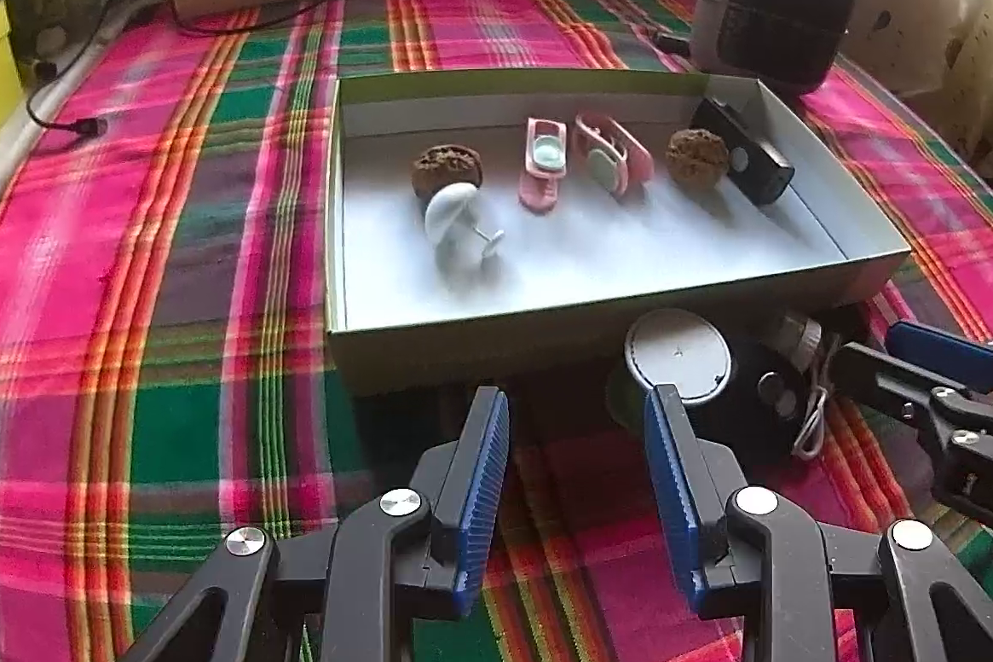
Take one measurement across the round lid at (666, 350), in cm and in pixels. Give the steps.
Physical size ≈ 3.4 cm
Edges: (627, 335), (730, 375)
Apparent size = √((730 - 627)² + (375 - 335)²) = 110 px
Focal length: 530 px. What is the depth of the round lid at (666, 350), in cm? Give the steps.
Distance = focal length × physical size / apparent size = 530 × 3.4 / 110 = 16.4 cm
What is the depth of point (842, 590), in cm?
6.3
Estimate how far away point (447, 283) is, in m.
0.19
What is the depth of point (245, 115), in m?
0.24
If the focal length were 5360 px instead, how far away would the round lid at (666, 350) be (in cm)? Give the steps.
Distance = focal length × physical size / apparent size = 5360 × 3.4 / 110 = 165.7 cm
